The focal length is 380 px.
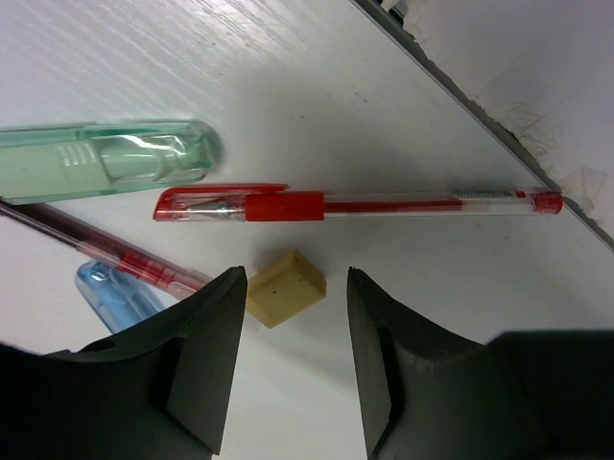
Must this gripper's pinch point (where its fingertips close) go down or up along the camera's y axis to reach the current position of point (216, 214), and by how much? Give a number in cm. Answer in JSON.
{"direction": "up", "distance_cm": 2.5}

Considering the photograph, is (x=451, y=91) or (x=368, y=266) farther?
(x=368, y=266)

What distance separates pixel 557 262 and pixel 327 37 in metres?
0.12

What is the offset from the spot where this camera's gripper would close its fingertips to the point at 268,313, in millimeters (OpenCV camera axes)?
(-12, 18, 14)

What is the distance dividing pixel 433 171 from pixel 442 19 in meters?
0.05

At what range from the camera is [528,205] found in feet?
0.45

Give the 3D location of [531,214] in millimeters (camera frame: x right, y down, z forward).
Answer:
(82, -6, 138)

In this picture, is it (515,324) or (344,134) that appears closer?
(344,134)

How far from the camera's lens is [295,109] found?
12.5 centimetres

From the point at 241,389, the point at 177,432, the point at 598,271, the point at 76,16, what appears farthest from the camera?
the point at 241,389

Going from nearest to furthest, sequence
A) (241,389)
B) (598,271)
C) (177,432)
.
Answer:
1. (177,432)
2. (598,271)
3. (241,389)

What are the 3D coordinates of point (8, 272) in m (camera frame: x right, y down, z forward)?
(-0.144, 0.020, 0.177)

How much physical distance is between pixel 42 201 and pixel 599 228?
212 mm

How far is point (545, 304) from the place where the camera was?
163 millimetres

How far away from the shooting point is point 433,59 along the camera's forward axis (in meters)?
0.11

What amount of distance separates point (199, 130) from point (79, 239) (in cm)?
7.4

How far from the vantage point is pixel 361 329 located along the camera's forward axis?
110 millimetres

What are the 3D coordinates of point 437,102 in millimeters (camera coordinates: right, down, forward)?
(41, -41, 121)

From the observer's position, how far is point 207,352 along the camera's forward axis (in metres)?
0.10

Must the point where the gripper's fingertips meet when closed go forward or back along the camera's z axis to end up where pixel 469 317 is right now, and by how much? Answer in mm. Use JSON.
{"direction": "forward", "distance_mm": 21}

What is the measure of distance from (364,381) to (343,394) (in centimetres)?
11.1

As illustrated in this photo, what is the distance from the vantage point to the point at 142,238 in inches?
6.27

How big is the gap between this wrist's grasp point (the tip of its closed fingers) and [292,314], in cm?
2.3

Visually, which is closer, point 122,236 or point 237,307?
point 237,307

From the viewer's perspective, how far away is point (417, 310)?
17.0 centimetres

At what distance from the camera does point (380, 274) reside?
0.16 meters

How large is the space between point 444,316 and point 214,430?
0.11 metres
